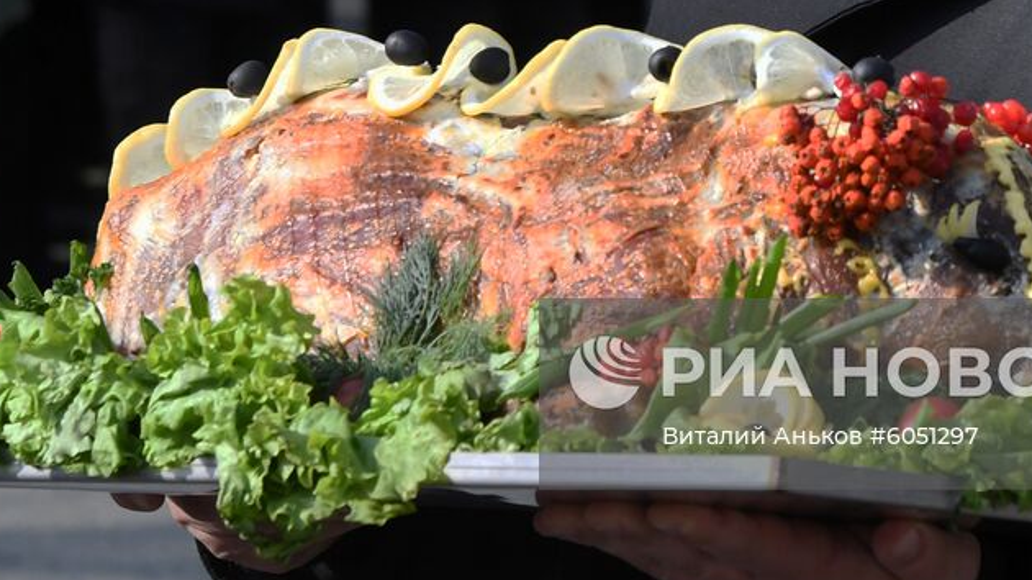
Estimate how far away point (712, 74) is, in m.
2.209
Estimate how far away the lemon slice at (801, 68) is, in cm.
216.4
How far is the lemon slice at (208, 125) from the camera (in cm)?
244.7
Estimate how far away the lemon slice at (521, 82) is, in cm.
225.6
